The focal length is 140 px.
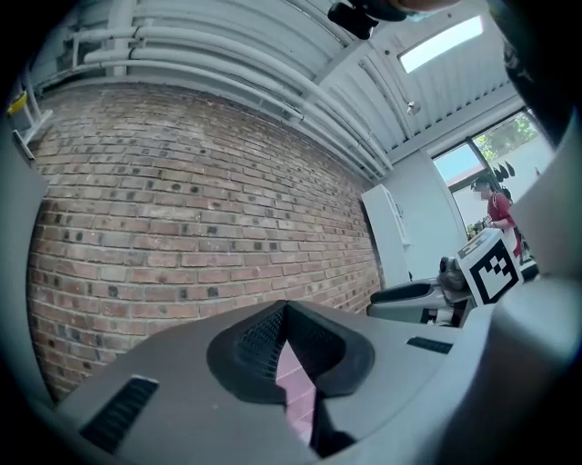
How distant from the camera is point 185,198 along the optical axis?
0.48 meters

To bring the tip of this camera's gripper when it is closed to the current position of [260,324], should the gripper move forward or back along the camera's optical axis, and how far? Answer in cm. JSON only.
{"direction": "back", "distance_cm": 3.9}

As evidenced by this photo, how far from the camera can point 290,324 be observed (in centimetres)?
9.4

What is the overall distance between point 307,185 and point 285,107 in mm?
782

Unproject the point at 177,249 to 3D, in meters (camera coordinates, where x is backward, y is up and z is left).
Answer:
(-0.413, -0.064, 0.403)

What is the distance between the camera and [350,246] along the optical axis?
1.08m

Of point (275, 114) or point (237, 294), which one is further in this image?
point (275, 114)

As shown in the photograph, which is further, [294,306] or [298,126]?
[298,126]

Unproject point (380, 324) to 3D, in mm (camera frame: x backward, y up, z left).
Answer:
(-61, -54, -52)

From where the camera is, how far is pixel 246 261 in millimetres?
557

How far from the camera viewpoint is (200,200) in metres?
0.51

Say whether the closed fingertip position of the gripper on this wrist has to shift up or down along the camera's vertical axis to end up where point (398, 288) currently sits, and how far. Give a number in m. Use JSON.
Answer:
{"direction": "down", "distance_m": 0.036}

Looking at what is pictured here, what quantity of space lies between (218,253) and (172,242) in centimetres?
18.0

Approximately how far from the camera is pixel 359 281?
3.332 feet

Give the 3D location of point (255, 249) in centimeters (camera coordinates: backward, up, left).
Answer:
(-59.6, -7.9, 15.4)

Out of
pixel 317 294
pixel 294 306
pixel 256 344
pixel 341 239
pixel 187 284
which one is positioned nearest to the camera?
pixel 256 344

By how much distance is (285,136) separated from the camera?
3.535 ft

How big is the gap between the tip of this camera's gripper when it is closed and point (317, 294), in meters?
0.70

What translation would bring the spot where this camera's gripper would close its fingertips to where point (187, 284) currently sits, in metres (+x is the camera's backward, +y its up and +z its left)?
(-0.288, -0.133, 0.364)

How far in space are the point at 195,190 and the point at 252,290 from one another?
1.605ft

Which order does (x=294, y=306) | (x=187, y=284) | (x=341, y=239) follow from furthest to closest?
1. (x=341, y=239)
2. (x=187, y=284)
3. (x=294, y=306)

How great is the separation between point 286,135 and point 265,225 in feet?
3.11

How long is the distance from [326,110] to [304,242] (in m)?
1.45

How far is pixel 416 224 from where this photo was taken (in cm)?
175.2

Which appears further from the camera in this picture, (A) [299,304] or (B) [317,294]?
(B) [317,294]

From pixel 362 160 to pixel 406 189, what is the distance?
0.99 metres

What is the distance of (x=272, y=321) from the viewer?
8.3 cm
